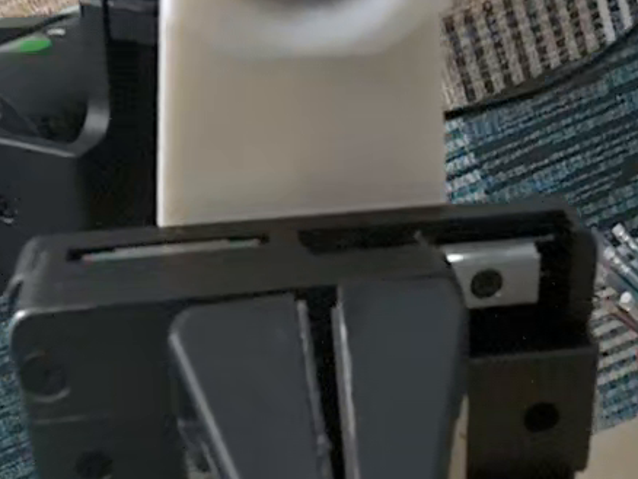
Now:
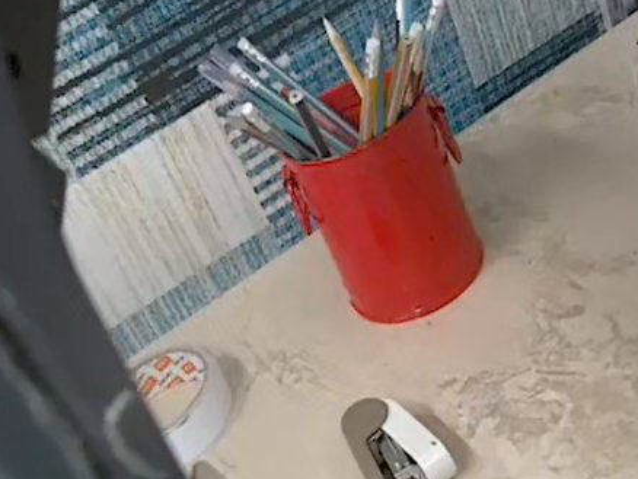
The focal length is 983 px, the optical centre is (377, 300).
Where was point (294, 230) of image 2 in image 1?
[632, 408]
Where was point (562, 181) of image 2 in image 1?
out of view
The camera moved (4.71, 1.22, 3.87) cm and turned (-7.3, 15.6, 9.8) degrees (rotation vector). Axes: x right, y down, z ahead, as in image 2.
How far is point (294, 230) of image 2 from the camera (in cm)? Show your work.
Same point in image 1: (632, 408)
Lens distortion: small, but non-square pixels can throw off triangulation
Depth ≈ 80.6 cm
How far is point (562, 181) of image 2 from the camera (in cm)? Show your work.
Same point in image 1: out of view, so can't triangulate
Depth ≈ 65.7 cm
